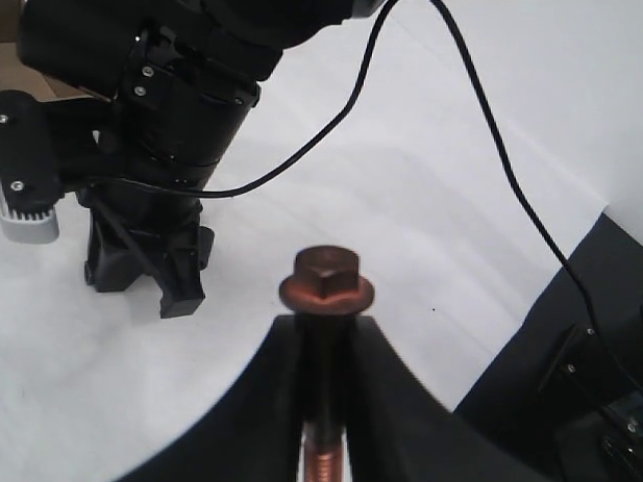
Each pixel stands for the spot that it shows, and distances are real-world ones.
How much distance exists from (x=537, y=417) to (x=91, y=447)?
1.164ft

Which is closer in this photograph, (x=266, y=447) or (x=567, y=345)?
(x=266, y=447)

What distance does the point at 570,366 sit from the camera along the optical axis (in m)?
0.515

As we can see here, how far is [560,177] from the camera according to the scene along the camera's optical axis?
74.0cm

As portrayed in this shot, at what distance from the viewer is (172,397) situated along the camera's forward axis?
0.361 meters

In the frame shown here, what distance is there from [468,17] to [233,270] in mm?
541

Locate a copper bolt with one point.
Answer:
(325, 284)

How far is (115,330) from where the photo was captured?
37.8 centimetres

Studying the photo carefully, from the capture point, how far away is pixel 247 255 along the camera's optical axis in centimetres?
47.2

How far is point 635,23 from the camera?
2.028 feet

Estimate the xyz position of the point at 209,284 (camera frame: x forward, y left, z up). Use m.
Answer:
(0.437, 0.094, -0.037)

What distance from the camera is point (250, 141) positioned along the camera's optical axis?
0.563m

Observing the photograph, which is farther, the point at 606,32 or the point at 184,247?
the point at 606,32

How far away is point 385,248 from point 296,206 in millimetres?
103

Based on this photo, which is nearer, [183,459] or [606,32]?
[183,459]

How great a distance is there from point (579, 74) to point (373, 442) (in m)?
0.743

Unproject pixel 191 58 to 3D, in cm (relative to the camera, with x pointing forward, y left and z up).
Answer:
(23.8, 6.1, 8.6)

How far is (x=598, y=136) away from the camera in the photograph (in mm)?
704
